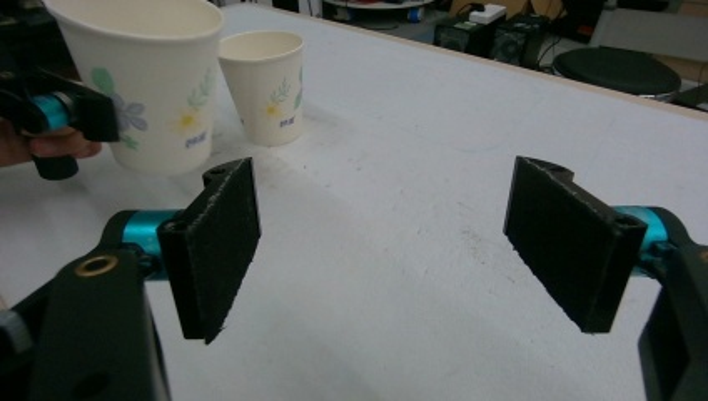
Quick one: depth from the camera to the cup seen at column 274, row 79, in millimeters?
280 millimeters.

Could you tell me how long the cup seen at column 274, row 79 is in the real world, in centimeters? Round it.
10 centimeters.

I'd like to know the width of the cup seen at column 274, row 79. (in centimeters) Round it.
6 centimeters.

